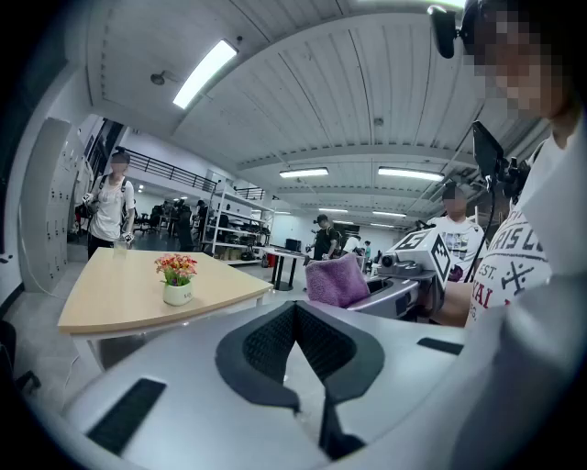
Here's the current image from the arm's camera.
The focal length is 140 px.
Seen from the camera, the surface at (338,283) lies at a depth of 14.3 cm.
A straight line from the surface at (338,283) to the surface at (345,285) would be 0.8 cm long.
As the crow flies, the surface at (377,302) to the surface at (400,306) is 3.3 cm.
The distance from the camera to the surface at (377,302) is 12.3 cm.
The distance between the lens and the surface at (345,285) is 14.4 cm.
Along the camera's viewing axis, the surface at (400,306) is 12.2 cm out.
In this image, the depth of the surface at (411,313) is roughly 13.0 cm.
